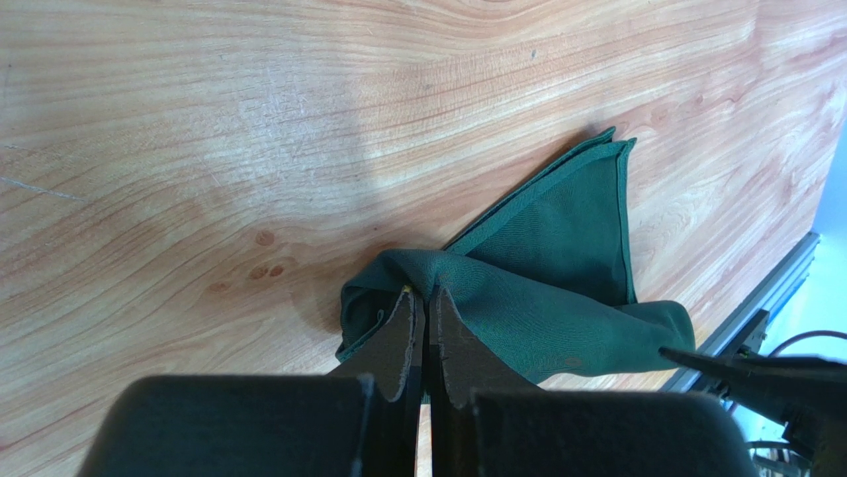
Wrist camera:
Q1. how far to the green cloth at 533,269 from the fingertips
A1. Approximately 3.1in.

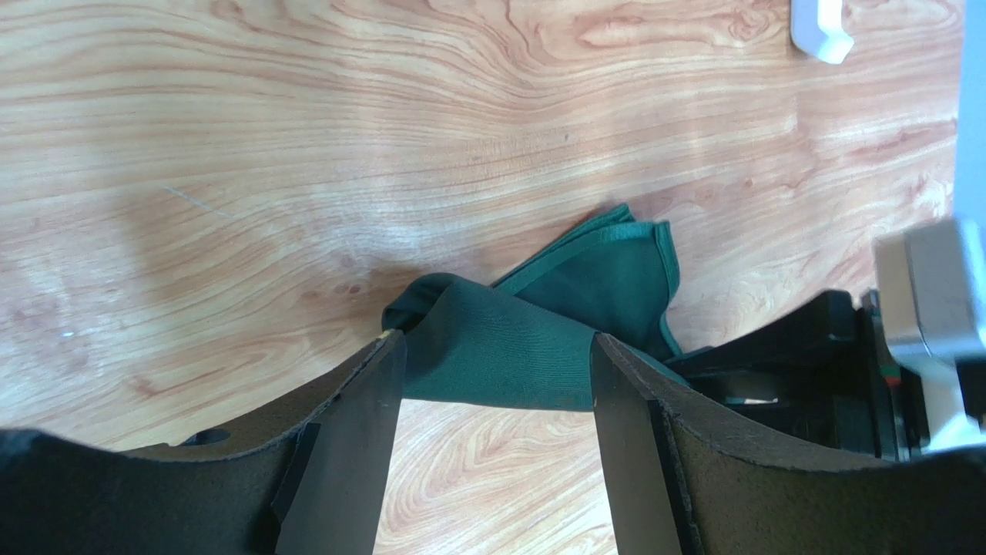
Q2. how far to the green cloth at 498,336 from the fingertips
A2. Approximately 2.1in.

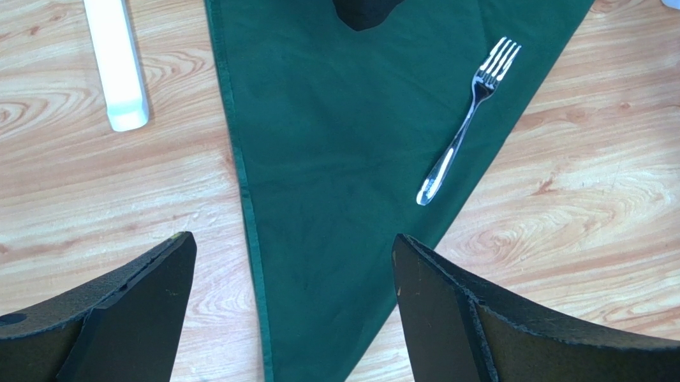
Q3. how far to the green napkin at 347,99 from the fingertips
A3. Approximately 9.8in.

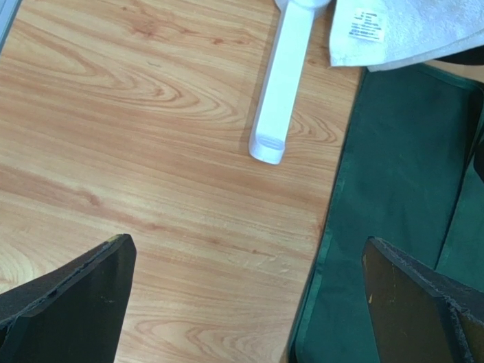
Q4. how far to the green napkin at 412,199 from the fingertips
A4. Approximately 13.5in.

